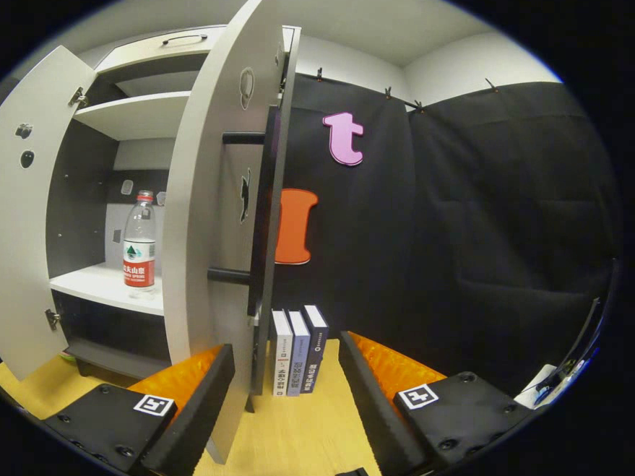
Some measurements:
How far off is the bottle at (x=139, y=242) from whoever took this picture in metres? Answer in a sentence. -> The camera is 0.313 m from the bottle at (x=139, y=242).
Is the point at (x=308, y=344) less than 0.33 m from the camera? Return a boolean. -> False
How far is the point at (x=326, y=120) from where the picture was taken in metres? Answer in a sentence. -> The depth is 0.869 m.
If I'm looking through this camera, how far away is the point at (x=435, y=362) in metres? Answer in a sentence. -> That's 0.774 m.
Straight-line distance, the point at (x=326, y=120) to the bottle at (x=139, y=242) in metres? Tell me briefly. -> Close to 0.878 m.
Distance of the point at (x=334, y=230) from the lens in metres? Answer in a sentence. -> That's 0.904 m.
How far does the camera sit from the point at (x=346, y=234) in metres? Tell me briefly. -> 0.918 m or so.
